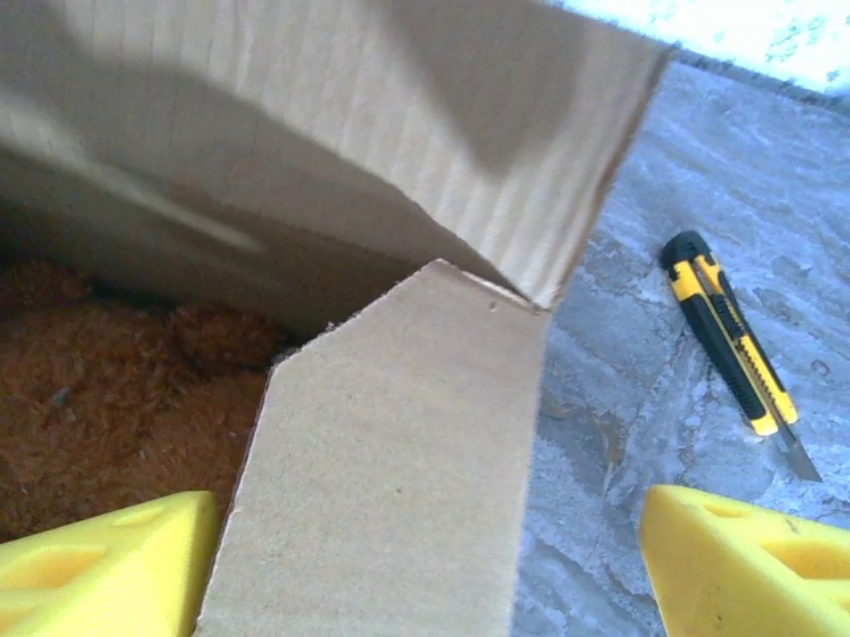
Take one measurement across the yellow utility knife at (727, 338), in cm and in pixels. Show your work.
Actual span: about 17.1 cm
Opposite edges: (674, 237), (801, 476)
Apparent span = sqrt((801 - 674)^2 + (476 - 237)^2) = 271 px
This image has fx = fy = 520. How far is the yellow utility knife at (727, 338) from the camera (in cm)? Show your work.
Depth = focal length * actual span / apparent span = 520 * 17.1 / 271 = 32.8 cm
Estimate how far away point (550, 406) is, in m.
0.312
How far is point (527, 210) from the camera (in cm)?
13.0
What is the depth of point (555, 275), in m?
0.138
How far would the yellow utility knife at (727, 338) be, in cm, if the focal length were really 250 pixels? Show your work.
Depth = focal length * actual span / apparent span = 250 * 17.1 / 271 = 15.8 cm
